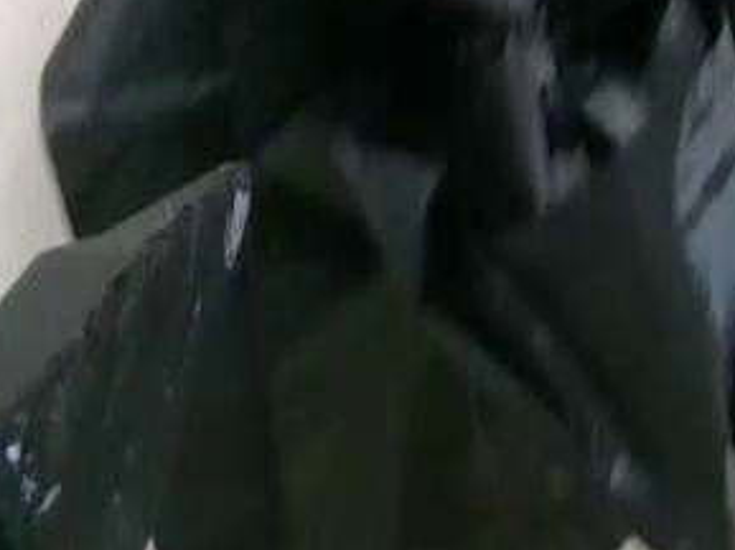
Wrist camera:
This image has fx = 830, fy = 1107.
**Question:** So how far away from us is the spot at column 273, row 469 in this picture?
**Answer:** 30.9 cm

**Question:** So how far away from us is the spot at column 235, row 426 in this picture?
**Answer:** 30.4 cm

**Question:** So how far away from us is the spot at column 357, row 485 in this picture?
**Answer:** 31.5 cm

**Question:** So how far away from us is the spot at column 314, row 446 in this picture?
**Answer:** 30.6 cm

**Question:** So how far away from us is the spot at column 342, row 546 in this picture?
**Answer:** 32.2 cm

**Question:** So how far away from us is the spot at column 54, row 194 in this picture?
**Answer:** 30.6 cm

